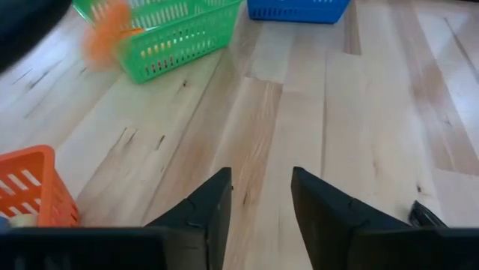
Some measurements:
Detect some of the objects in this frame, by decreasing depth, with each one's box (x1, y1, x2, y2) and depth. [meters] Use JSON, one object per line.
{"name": "green plastic basket", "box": [73, 0, 241, 83], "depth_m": 0.236}
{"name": "orange plastic basket", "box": [0, 146, 79, 226], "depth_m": 0.145}

